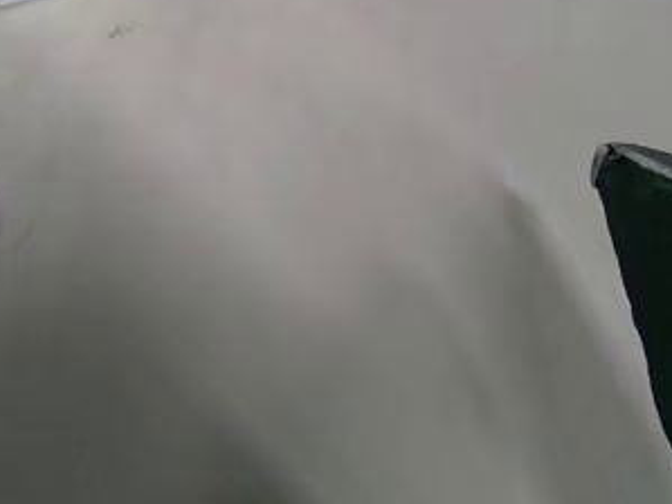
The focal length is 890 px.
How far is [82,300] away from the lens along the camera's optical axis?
10.4 cm

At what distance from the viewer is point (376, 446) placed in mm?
102

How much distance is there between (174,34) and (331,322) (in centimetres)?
5.2

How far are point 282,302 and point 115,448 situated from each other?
0.087ft

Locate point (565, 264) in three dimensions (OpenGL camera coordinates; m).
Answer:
(0.029, -0.001, -0.118)

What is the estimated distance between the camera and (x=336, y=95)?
129 mm

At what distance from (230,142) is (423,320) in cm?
3.5

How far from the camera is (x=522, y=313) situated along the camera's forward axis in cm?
11.4

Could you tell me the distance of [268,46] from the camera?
13.2cm

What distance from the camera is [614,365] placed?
0.111m

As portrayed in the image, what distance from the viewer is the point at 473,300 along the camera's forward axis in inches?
4.47

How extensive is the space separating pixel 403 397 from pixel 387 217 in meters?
0.024

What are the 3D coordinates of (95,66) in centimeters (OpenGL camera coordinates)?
(-3.5, 2.7, -12.5)

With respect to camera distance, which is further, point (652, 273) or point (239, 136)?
point (239, 136)

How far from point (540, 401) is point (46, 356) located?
0.057 m

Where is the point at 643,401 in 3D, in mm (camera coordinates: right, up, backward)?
(35, -17, -109)

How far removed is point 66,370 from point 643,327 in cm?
6.1

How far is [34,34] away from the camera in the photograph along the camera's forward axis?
0.126 metres

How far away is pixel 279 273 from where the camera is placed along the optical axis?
0.111 metres
